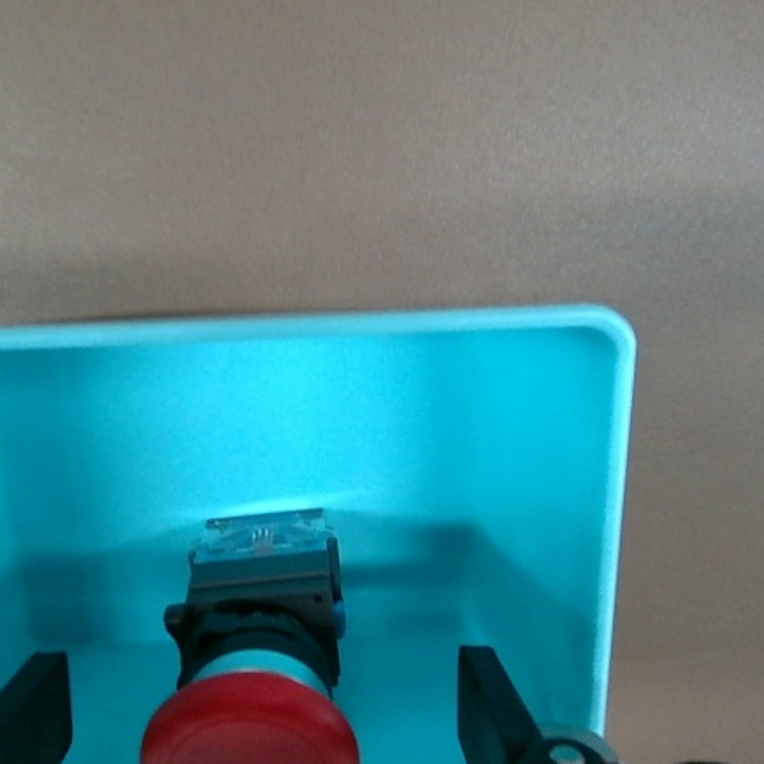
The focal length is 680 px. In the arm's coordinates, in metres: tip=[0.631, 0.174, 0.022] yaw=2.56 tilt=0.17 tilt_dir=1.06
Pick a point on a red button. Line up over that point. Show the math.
Red button: pixel (246, 745)
Going straight down, the gripper lands at: (272, 595)
Offset right in the picture ≈ -0.001 m
Offset up in the picture ≈ 0.017 m, after correcting for the viewing angle (in raw pixels, the point is below the landing spot)
Picture right, in the arm's axes = (cos(yaw), sin(yaw)) = (cos(2.56), sin(2.56)) = (-0.836, 0.549)
Picture up, in the arm's axes = (-sin(yaw), cos(yaw)) = (-0.549, -0.836)
Move = offset right * picture right + offset up * picture up = -0.001 * (-0.836, 0.549) + 0.017 * (-0.549, -0.836) = (-0.008, -0.015) m
Goal = tip + move = (0.631, 0.174) + (-0.008, -0.015) = (0.623, 0.159) m
Length of the move = sqrt((-0.008)^2 + (-0.015)^2) = 0.017 m
Lined up before the move (within 0.02 m)? 0.017 < 0.02, so yes
